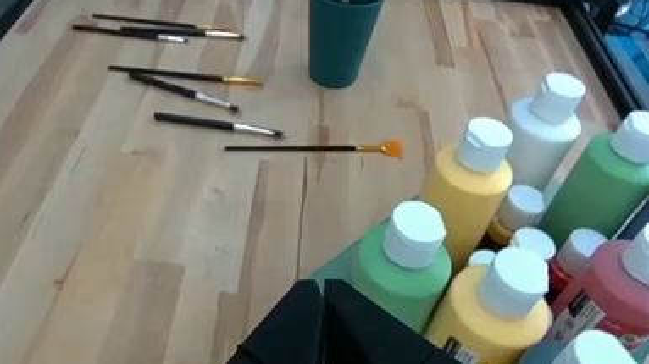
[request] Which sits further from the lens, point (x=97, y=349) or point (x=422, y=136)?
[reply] Point (x=422, y=136).
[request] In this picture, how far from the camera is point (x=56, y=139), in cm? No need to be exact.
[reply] About 51cm.
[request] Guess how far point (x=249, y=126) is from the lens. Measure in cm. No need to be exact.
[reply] About 56cm.
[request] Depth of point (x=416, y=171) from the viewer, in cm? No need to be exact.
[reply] About 55cm.
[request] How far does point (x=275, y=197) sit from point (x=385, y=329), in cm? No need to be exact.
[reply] About 42cm.
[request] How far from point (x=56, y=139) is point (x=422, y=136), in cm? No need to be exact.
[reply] About 37cm.
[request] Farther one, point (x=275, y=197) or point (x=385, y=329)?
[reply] Point (x=275, y=197).
